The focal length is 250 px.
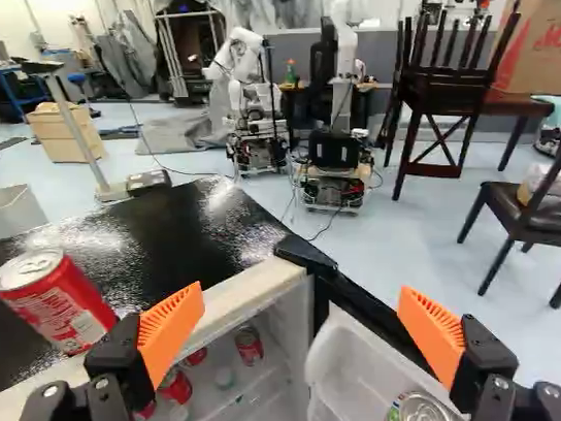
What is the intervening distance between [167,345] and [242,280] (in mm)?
198

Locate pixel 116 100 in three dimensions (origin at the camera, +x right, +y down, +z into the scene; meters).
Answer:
(-4.104, -2.722, 6.865)

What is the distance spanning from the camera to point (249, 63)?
2.138m

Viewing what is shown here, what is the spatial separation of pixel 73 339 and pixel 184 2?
5.435 meters

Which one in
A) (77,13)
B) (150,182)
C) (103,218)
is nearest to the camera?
(103,218)

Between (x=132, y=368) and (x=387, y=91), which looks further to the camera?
(x=387, y=91)

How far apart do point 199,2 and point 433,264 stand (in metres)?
5.099

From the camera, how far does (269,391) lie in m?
0.709

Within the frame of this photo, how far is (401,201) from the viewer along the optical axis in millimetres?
1962

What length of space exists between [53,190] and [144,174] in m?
0.917

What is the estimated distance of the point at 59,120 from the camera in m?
2.777

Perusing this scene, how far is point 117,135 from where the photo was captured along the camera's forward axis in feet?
13.496

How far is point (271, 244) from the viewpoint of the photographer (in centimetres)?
38.8

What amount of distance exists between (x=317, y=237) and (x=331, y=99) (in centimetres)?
144.9

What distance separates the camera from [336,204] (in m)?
1.813

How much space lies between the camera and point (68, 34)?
261.30 inches

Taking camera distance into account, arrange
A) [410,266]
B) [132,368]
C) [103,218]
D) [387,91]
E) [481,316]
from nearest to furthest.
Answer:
[132,368] < [103,218] < [481,316] < [410,266] < [387,91]

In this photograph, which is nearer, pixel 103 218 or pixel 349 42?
pixel 103 218

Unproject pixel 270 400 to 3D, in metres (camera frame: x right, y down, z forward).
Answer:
(-0.033, 0.601, 0.726)

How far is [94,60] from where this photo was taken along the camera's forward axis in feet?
22.856

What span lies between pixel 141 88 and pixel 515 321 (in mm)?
8965

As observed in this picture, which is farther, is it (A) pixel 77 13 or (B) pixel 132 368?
(A) pixel 77 13

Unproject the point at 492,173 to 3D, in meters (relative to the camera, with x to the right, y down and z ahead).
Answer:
(2.063, -0.361, 2.253)
